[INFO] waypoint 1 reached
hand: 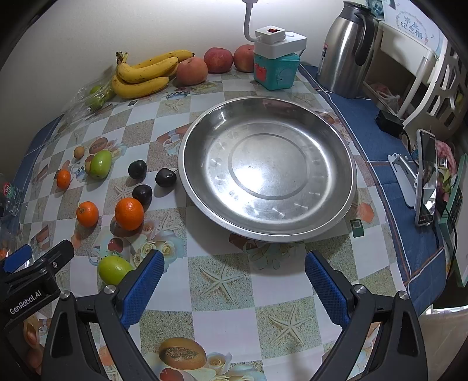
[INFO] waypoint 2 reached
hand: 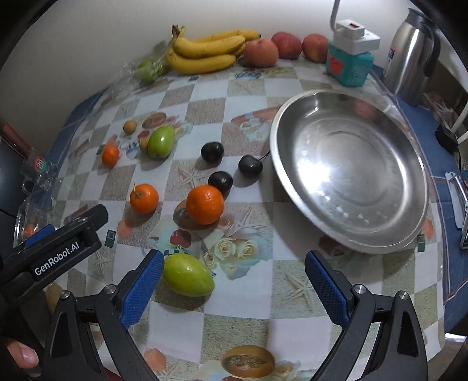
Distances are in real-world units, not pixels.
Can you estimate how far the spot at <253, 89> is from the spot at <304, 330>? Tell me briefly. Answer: Looks like 14 inches.
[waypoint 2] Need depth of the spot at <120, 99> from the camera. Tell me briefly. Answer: Approximately 14 inches.
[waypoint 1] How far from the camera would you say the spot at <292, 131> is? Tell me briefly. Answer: Roughly 10 inches from the viewpoint.
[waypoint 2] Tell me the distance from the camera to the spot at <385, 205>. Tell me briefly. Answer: 7 inches or so.
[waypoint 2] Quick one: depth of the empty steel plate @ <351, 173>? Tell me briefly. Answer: Maybe 7 inches.
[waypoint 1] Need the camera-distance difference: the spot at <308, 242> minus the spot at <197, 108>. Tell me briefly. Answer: Looks like -4 inches.
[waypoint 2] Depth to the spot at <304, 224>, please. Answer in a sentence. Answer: I'd say 7 inches.
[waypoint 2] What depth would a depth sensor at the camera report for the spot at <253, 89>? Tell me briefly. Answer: 10 inches or so.
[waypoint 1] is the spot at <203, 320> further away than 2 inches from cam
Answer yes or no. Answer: yes
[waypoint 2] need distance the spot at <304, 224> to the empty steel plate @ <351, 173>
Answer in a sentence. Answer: I get 4 inches.
